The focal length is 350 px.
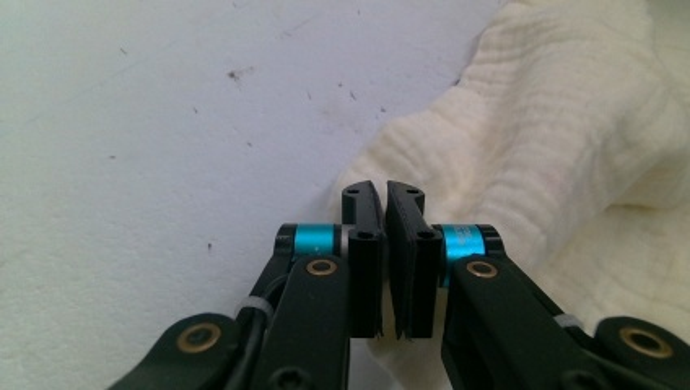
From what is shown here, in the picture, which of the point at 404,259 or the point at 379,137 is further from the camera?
the point at 379,137

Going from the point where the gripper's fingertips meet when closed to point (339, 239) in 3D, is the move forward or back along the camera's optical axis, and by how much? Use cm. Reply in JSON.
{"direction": "back", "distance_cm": 2.8}

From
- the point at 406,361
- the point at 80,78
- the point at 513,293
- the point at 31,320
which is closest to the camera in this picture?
the point at 513,293

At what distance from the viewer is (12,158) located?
0.14 m

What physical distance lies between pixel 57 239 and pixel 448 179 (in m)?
0.14

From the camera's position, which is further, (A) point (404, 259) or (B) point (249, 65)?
(B) point (249, 65)

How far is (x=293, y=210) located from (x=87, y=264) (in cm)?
7.3

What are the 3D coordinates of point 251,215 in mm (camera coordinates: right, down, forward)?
(-36, 8, 135)

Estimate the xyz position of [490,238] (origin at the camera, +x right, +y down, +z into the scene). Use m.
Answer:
(0.033, 0.010, 0.081)

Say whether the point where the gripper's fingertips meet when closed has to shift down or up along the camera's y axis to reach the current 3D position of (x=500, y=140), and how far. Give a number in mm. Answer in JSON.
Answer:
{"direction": "up", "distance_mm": 29}

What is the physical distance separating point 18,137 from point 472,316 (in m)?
0.18

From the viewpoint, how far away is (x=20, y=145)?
0.14m

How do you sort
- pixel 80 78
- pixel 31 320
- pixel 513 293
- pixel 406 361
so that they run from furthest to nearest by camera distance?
pixel 80 78 → pixel 31 320 → pixel 406 361 → pixel 513 293

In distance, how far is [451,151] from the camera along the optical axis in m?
0.14

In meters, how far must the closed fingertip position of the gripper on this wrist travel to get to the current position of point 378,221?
0.03

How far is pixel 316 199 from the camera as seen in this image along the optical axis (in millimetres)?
141

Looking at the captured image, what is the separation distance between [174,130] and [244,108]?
0.104ft

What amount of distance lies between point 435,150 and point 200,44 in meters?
0.13

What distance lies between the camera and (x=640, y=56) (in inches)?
5.50

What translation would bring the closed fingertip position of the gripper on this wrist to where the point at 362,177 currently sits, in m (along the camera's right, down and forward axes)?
(-0.003, -0.014, 0.019)

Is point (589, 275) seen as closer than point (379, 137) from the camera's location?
Yes

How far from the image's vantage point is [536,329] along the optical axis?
55mm

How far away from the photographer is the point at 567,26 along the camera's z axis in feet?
0.53

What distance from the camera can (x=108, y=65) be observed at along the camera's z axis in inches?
6.68

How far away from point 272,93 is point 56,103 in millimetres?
95

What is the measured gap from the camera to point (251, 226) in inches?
5.24

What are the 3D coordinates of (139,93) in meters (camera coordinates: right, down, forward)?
(-0.095, -0.047, 0.162)
